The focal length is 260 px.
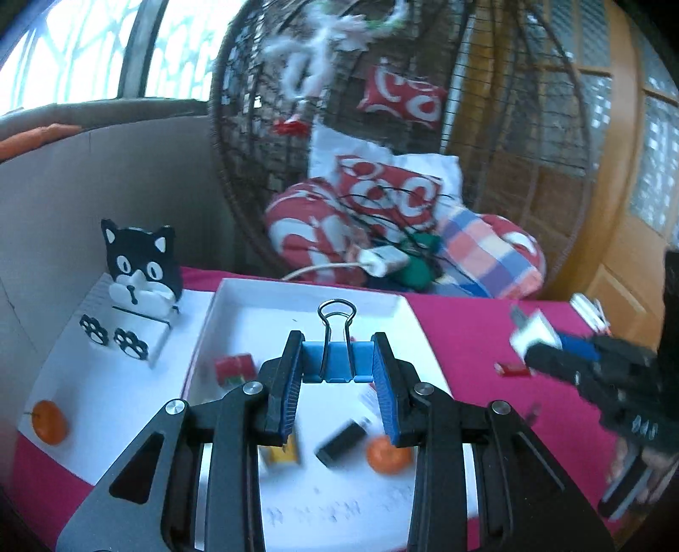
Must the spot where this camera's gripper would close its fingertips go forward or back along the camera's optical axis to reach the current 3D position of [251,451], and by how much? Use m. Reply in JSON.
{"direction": "back", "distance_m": 0.074}

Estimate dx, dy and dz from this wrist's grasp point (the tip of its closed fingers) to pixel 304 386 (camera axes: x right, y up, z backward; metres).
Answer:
(-0.033, -0.079, -0.128)

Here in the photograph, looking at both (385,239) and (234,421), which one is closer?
(234,421)

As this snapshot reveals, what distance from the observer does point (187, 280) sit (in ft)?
1.133

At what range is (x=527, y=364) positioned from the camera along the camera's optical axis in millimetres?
118

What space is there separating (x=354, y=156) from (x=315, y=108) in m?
0.228

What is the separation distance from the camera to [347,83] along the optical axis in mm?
724

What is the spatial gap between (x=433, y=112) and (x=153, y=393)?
1.044 meters

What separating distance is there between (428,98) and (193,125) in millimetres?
758

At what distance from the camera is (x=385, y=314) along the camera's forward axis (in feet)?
1.236

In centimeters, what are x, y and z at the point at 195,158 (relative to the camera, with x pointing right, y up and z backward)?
(-38.8, 33.3, -59.5)

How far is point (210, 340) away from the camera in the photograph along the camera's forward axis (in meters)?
0.248

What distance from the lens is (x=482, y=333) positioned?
0.391 meters

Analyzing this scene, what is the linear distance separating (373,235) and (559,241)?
577mm

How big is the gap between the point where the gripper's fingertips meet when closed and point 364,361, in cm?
2.2

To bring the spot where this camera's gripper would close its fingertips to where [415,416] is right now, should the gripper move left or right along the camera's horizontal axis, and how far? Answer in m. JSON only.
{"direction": "right", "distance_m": 0.025}

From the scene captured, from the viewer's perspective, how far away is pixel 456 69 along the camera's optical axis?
0.679 metres

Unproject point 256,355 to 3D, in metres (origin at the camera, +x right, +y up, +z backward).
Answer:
(-0.090, -0.086, -0.276)

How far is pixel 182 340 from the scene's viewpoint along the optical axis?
0.264m

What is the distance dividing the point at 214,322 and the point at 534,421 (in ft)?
1.449

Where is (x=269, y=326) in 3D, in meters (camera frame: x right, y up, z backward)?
(-0.083, -0.060, -0.317)

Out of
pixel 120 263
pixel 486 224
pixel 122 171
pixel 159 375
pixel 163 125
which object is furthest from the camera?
pixel 486 224

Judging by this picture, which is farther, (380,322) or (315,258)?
(315,258)

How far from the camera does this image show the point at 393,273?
20.94 inches

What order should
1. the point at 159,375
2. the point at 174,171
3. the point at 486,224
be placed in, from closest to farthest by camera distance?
1. the point at 159,375
2. the point at 174,171
3. the point at 486,224

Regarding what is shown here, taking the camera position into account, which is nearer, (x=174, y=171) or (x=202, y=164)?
(x=174, y=171)

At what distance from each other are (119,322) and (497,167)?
1.136 metres
